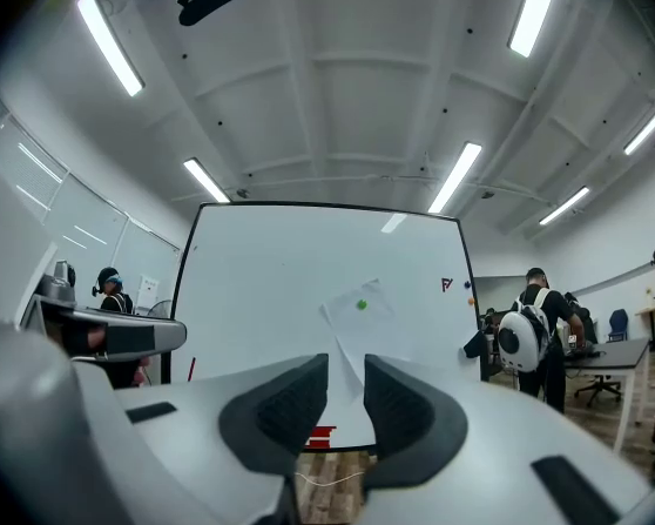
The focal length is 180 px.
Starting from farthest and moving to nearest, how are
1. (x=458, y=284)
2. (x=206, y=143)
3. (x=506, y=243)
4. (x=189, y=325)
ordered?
(x=506, y=243), (x=206, y=143), (x=458, y=284), (x=189, y=325)

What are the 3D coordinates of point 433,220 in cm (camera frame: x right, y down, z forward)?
(49.6, -20.2, 73.6)

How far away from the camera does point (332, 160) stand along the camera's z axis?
9.501 ft

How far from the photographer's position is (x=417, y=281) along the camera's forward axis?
24.69 inches

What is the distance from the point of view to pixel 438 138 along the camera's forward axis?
2.099m

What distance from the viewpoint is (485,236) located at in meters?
3.634

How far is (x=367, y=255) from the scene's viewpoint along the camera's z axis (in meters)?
0.657

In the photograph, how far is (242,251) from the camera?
0.645 m

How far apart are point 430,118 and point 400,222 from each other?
235.2cm

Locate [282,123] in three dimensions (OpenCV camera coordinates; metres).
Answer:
(-0.702, -2.053, 2.233)

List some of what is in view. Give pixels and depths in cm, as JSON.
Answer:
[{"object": "paper", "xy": [363, 316], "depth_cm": 57.5}]

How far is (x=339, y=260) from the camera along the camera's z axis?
0.646 metres

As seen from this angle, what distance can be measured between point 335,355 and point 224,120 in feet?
10.719

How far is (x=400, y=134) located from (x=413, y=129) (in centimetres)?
22.0

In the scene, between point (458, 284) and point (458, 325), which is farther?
point (458, 284)

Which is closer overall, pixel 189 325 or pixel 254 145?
pixel 189 325

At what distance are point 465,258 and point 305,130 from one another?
2.700 meters

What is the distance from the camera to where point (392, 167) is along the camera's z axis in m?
2.880
